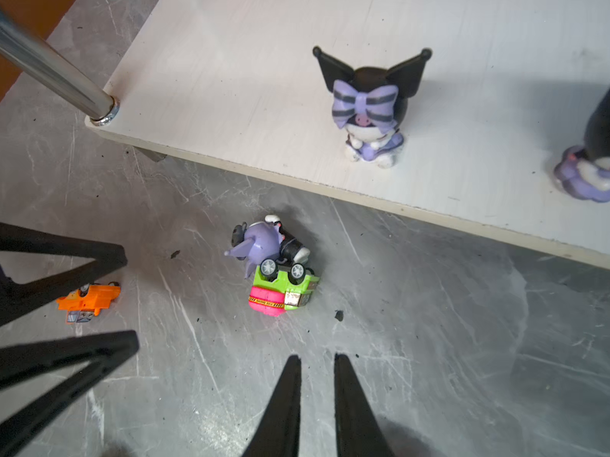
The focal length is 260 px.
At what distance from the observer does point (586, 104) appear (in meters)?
0.132

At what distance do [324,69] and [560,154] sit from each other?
0.131 meters

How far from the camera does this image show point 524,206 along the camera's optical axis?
0.417 feet

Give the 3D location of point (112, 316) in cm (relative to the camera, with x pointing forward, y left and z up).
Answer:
(25.5, 18.1, -7.8)

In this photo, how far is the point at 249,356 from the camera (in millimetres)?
209

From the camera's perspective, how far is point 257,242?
0.195 meters

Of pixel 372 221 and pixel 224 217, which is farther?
pixel 224 217

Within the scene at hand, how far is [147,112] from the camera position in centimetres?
22.7

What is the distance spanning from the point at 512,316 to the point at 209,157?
237mm

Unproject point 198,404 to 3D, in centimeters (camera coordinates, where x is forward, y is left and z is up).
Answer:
(21.0, 8.3, -12.9)

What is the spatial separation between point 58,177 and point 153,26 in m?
0.218

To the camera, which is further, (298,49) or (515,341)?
(298,49)

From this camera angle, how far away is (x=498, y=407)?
0.520 feet

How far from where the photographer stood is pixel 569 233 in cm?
11.9

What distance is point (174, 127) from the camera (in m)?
0.213

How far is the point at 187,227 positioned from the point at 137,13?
1.237ft

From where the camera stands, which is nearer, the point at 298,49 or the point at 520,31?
the point at 520,31
